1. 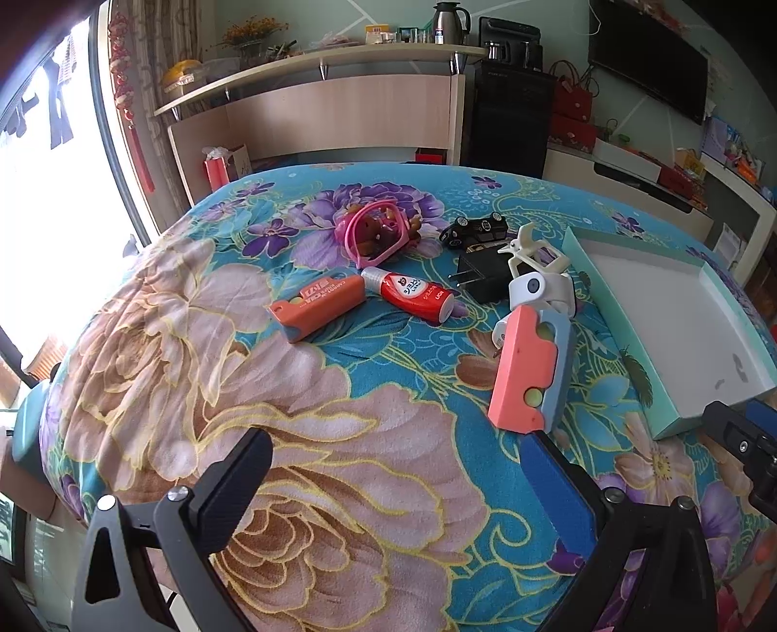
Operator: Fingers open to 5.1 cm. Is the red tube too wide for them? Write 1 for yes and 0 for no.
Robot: 0
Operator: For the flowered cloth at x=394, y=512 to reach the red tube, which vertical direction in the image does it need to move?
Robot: Up.
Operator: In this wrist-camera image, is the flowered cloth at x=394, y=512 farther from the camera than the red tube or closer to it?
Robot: Closer.
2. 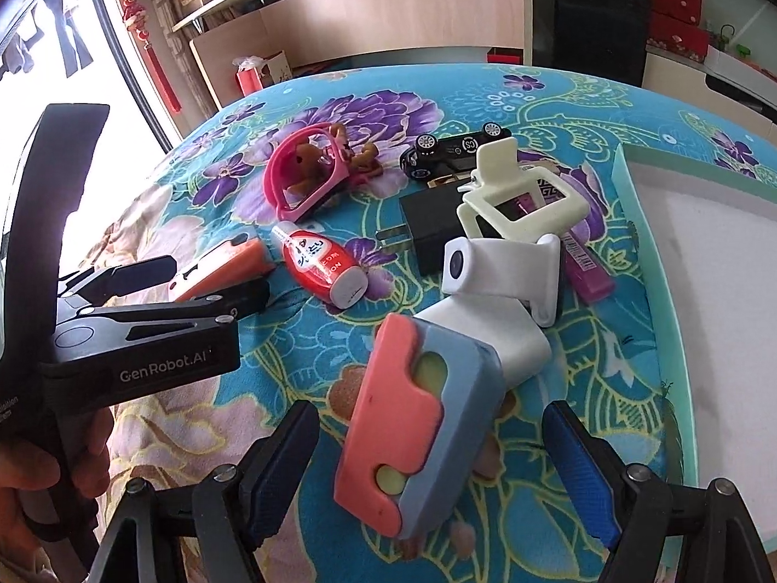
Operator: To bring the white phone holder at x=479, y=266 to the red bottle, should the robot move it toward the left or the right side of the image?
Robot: Left.
